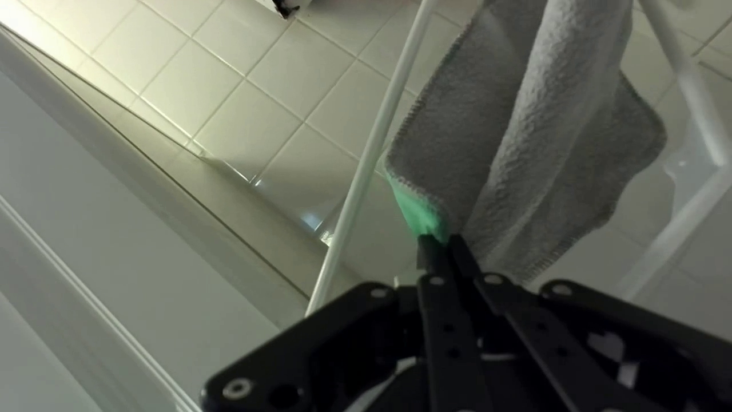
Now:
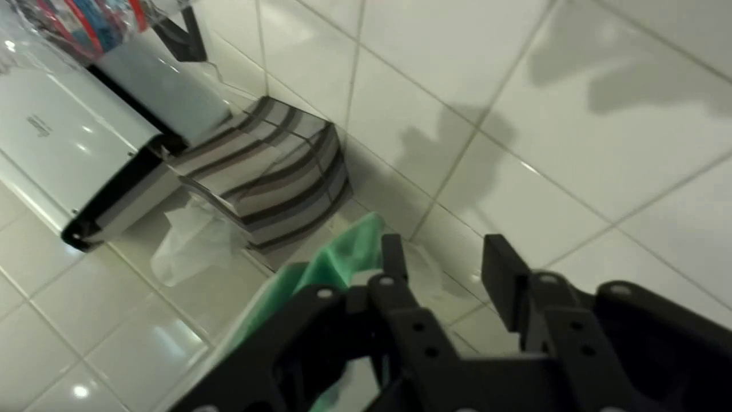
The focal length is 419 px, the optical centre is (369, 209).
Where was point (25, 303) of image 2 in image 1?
[243, 80]
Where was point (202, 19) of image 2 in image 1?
out of view
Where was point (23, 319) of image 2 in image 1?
[245, 94]
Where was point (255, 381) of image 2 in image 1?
on the gripper
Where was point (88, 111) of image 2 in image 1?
out of view
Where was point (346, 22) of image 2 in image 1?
out of view
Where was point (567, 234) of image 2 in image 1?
out of view
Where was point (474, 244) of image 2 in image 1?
out of view
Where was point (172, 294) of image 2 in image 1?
[370, 57]
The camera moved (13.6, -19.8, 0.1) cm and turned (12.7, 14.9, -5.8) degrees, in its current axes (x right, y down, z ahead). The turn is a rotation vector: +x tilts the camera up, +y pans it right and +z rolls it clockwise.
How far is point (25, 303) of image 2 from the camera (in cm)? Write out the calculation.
Same point in image 1: (243, 80)
Lens distortion: small
With the camera's turn undone = (243, 80) rotated by (-12.7, -14.9, 5.8) degrees = (131, 150)
Disparity in y = 150 - 303 = -153 px
Pixels from centre = 150 - 209 = -59 px
Depth = (focal length · move down - pixels from centre · move ahead) / disparity = (419 · (-19.8) - (-59) · 0.1) / (-153) = (-8296.2 - (-5.9)) / (-153) = -8290.3 / (-153) = 54.2 cm
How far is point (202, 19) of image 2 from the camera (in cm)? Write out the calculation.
Same point in image 1: out of view, so can't triangulate
Depth ≈ 46.5 cm
